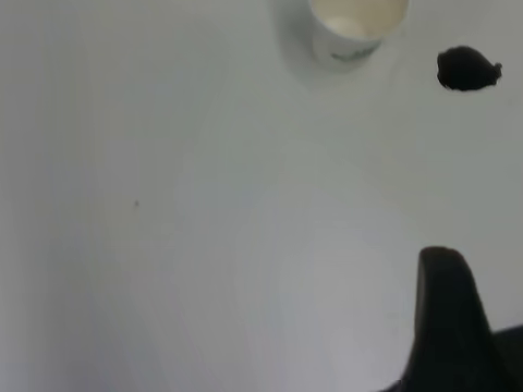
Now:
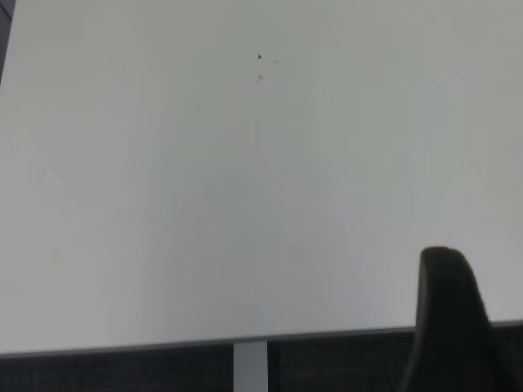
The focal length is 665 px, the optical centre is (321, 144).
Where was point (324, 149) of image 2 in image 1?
[206, 274]
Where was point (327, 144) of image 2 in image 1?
[208, 268]
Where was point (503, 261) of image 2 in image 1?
[367, 352]
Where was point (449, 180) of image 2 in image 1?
[317, 285]
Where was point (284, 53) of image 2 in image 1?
[155, 182]
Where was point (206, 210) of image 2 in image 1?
[108, 353]
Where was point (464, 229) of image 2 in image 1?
[333, 328]
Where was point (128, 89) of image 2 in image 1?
[8, 243]
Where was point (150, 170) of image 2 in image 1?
[48, 322]
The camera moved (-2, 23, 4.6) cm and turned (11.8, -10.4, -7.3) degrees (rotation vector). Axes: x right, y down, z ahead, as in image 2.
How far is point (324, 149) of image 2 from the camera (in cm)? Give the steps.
Same point in image 1: (206, 274)
Lens distortion: small
With the camera's turn undone = (206, 274) rotated by (-11.8, 10.4, 7.3) degrees = (299, 412)
Parallax in y = 412 - 149 = 263 px
Pixels from centre = 412 - 144 = 268 px
Depth = (focal length · move down - pixels from centre · move ahead) / parallax = (665 · 23 - 268 · 4.6) / 263 = (15295 - 1232.8) / 263 = 14062.2 / 263 = 53.5 cm
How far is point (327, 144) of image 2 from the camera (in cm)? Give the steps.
Same point in image 1: (208, 268)
Lens distortion: small
With the camera's turn undone = (208, 268) rotated by (-11.8, 10.4, 7.3) degrees = (302, 405)
Parallax in y = 405 - 144 = 261 px
Pixels from centre = 405 - 144 = 261 px
Depth = (focal length · move down - pixels from centre · move ahead) / parallax = (665 · 23 - 261 · 4.6) / 261 = (15295 - 1200.6) / 261 = 14094.4 / 261 = 54.0 cm
